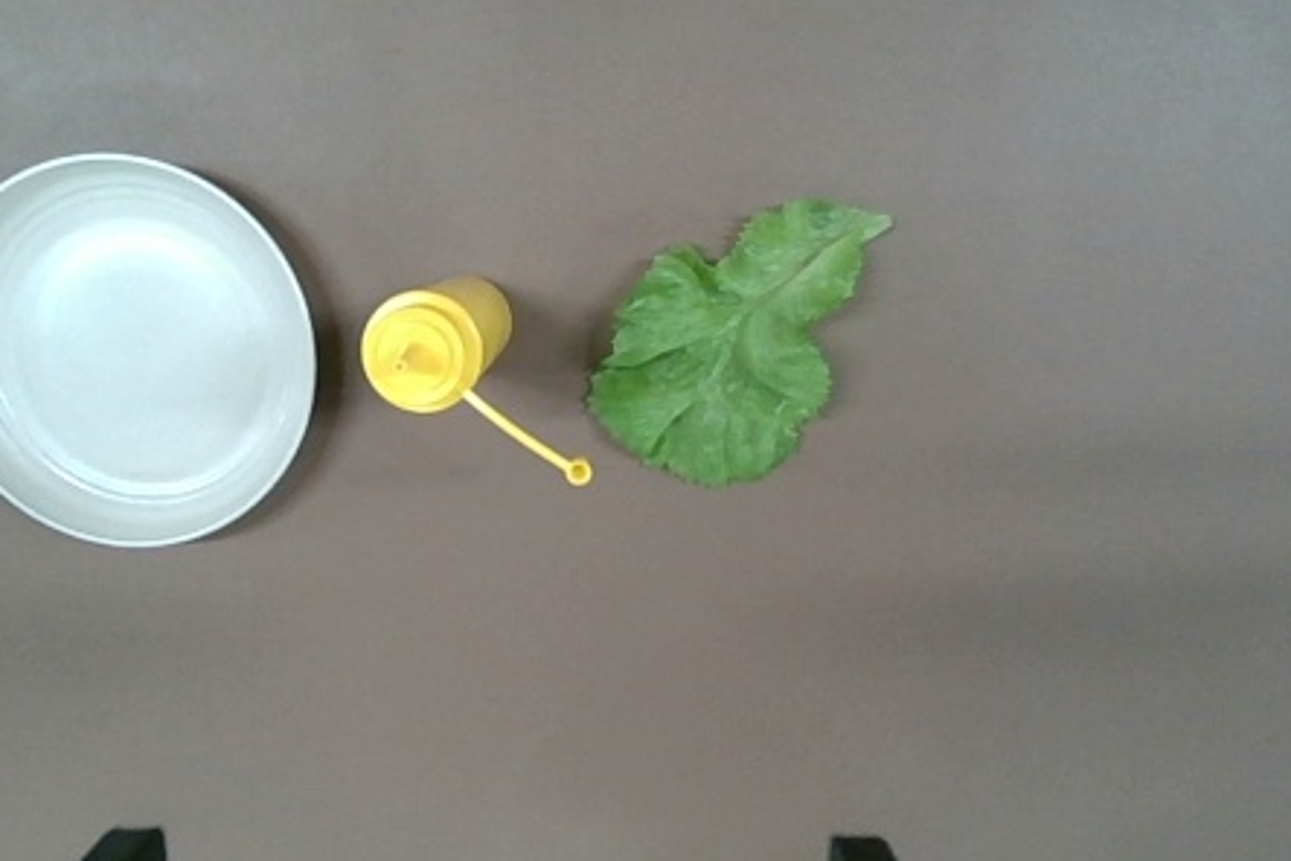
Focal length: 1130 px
Operator: In camera-relative terms, what left/right, up/down and forward/back movement carries the yellow bottle near column 437, row 338 to the position of the leaf near column 708, row 388?
Robot: 4.7 inches to the right, then 0.4 inches down, then 5.7 inches forward
Operator: Is the leaf too wide to fit between the fingers when they open to 2 inches? Answer yes or no.
Robot: Yes
